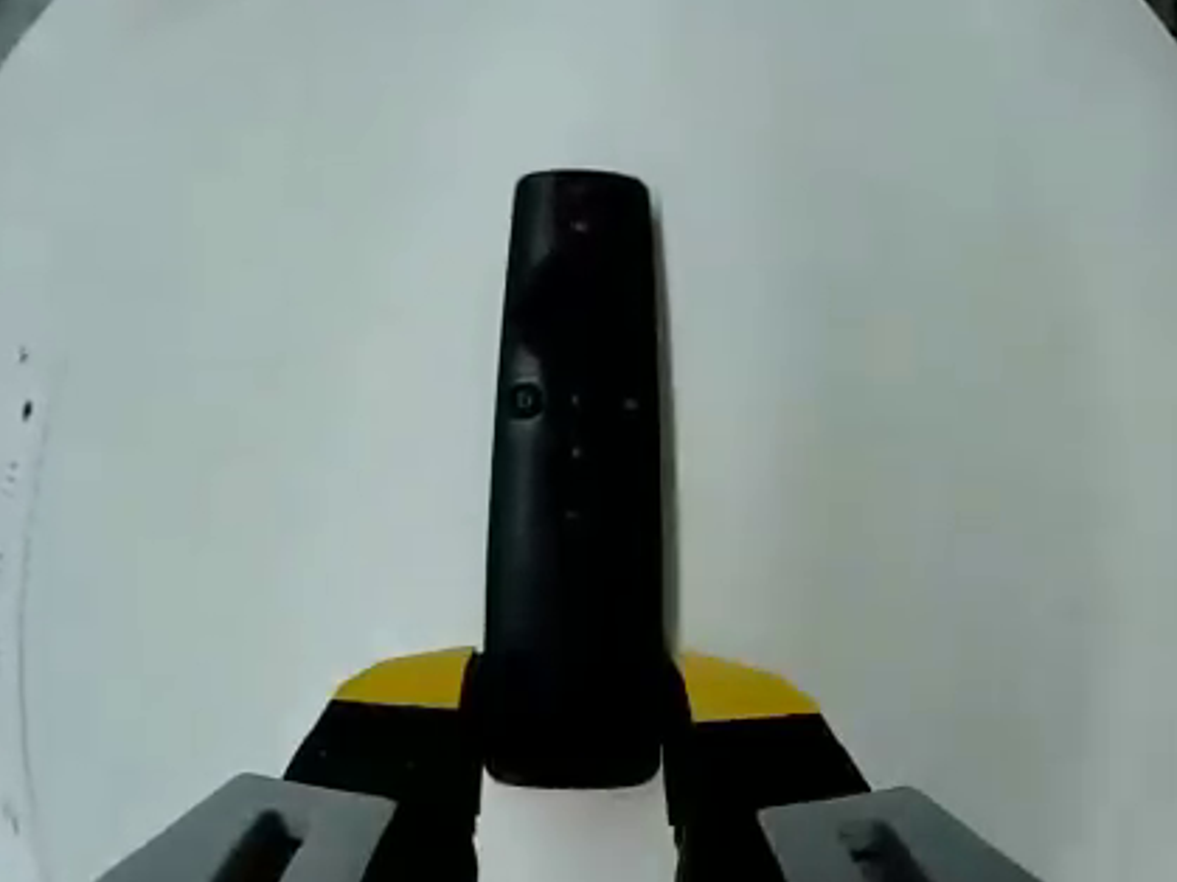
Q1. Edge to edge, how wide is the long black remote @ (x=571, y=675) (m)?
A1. approx. 0.04 meters

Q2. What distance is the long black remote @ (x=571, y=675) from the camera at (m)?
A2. approx. 0.10 meters

